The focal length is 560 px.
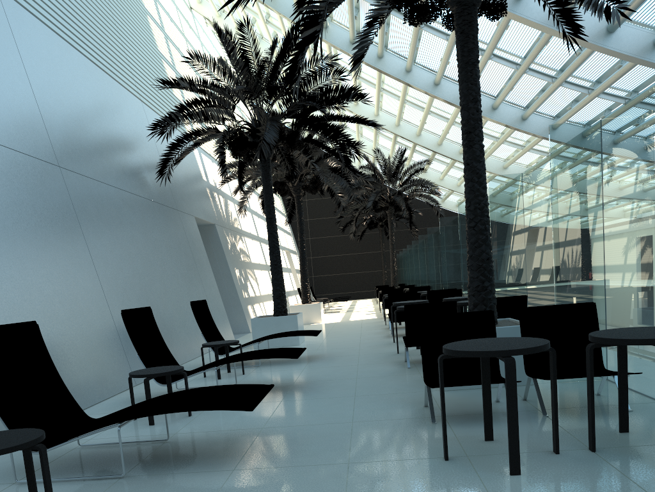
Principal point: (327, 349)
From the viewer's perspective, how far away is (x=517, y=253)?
336 inches

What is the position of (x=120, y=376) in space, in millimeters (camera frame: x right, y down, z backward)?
(-2905, 370, -7829)

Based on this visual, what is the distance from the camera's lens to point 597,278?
227 inches

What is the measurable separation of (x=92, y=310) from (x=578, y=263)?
6.09 metres

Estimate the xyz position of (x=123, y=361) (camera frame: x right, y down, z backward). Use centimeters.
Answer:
(-295, 17, -804)

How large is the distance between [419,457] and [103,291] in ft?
19.4

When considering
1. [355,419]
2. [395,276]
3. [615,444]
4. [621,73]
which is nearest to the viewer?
[615,444]

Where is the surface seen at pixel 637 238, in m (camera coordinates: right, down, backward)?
(2.79, -1.00, -5.02)

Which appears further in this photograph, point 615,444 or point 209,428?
point 209,428

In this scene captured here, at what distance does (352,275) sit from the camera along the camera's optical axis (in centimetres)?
3657

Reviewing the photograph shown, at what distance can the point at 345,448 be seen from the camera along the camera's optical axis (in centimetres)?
426

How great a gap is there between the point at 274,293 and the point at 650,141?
8550 mm

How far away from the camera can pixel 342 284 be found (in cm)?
3667

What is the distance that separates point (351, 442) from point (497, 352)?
59.6 inches

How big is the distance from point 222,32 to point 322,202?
2604 centimetres

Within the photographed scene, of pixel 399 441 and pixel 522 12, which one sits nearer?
pixel 399 441

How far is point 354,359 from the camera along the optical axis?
29.8ft

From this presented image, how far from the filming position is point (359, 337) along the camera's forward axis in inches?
491

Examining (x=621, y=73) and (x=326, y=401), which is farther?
(x=621, y=73)

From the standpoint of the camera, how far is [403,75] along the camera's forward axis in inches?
674

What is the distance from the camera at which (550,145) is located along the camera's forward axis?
564 centimetres

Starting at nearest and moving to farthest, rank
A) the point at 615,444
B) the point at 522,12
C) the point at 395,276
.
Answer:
the point at 615,444
the point at 522,12
the point at 395,276

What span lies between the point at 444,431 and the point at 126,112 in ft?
34.7
